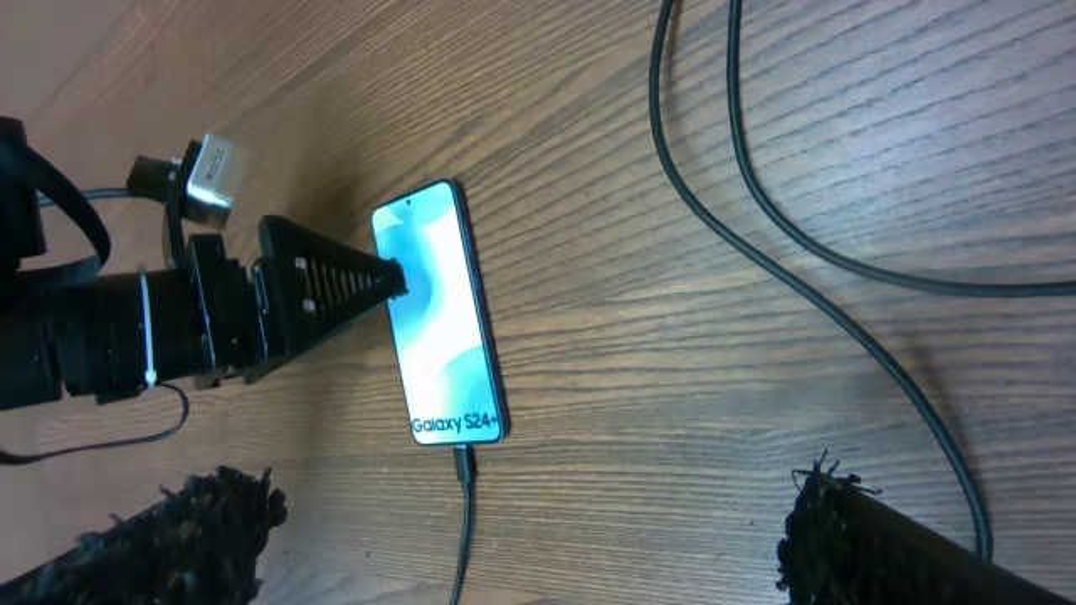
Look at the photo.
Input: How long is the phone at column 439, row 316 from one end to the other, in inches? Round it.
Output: Approximately 6 in.
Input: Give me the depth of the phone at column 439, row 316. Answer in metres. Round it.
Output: About 0.33 m from the camera.
